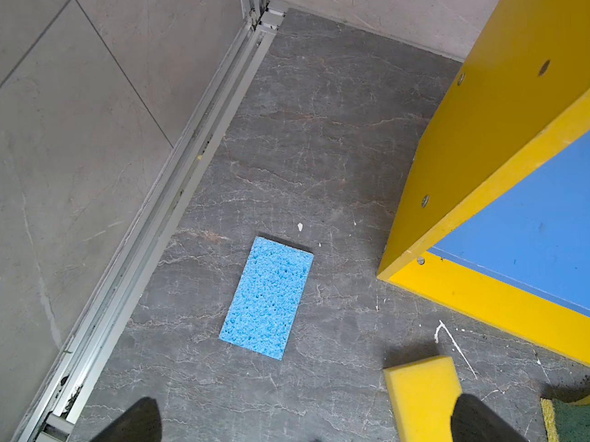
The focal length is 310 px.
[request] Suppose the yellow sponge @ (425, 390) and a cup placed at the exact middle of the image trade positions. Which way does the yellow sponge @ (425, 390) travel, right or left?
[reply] left
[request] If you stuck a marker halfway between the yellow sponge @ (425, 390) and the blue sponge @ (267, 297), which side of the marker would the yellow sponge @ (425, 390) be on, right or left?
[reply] right
